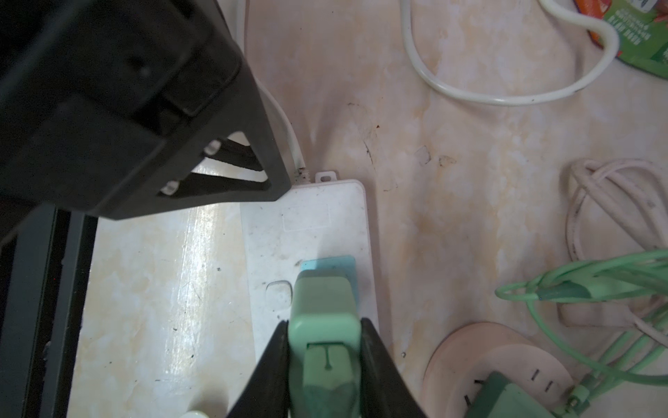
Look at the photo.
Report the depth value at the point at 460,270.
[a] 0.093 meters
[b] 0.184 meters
[b] 0.184 meters
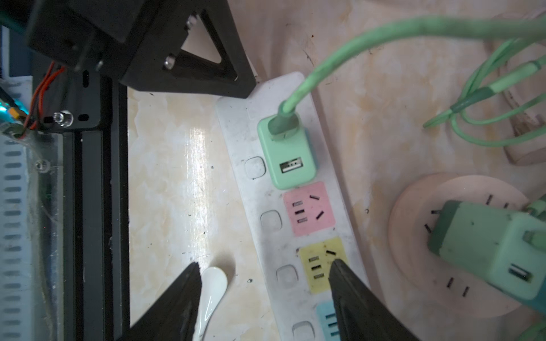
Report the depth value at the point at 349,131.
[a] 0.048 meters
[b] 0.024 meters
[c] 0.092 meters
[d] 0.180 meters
[d] 0.180 meters
